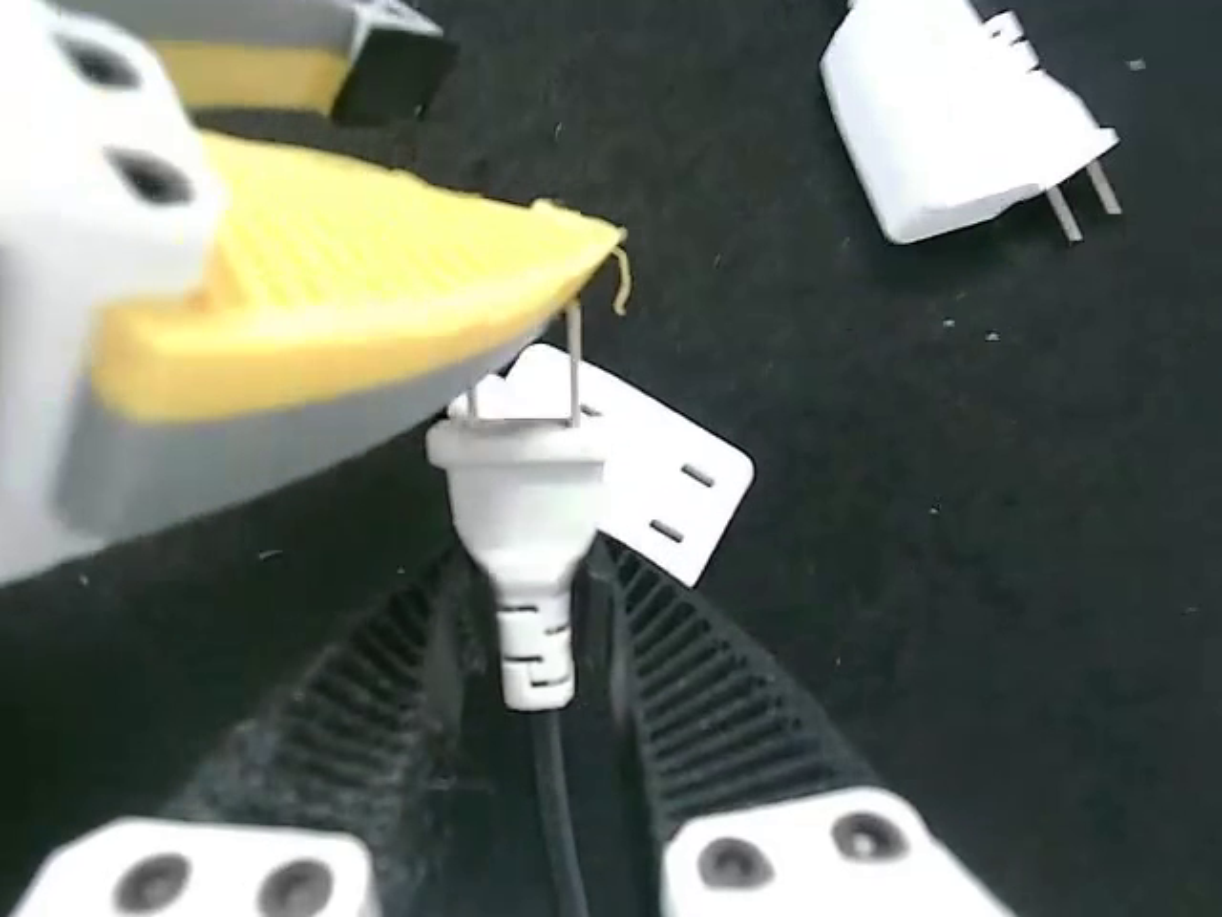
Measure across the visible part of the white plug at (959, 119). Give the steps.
True size ≈ 5.2 cm
Edge pixels: (837, 121), (1095, 118)
Size in the image = sqrt((1095 - 837)^2 + (121 - 118)^2) = 258 px
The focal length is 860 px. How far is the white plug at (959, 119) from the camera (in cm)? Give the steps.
Distance from the camera = focal length * true size / size in the image = 860 * 5.2 / 258 = 17.3 cm
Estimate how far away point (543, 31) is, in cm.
18.7
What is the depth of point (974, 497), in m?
0.180
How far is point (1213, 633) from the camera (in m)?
0.181
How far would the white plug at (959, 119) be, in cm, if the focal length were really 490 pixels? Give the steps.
Distance from the camera = focal length * true size / size in the image = 490 * 5.2 / 258 = 9.9 cm
